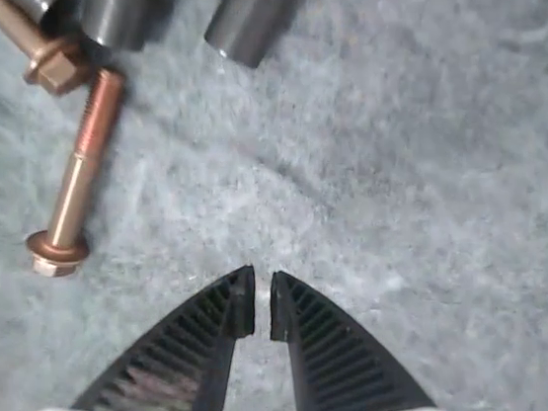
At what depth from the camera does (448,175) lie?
15.4 centimetres

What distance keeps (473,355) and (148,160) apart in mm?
151

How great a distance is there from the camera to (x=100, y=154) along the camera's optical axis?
6.04 inches

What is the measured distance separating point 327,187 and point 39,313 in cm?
12.8

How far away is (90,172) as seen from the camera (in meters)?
0.154

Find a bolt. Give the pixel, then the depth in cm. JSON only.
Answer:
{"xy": [75, 176], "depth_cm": 15.2}

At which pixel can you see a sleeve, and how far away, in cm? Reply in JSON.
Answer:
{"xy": [259, 14], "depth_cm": 12.5}

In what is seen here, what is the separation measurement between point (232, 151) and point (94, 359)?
0.112 meters

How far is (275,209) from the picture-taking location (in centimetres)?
16.3

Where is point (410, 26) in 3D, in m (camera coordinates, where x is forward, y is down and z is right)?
(0.135, -0.055, 0.042)

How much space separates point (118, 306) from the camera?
18.3cm

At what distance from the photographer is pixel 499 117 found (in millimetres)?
145

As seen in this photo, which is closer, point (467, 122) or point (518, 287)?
point (467, 122)

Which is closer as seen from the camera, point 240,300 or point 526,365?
point 240,300

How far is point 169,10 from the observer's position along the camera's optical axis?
0.452 feet

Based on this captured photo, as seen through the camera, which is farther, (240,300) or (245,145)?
(245,145)

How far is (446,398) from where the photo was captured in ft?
0.628

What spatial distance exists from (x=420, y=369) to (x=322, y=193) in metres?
0.091

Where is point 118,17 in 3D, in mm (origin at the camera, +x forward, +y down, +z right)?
(127, -52, -43)
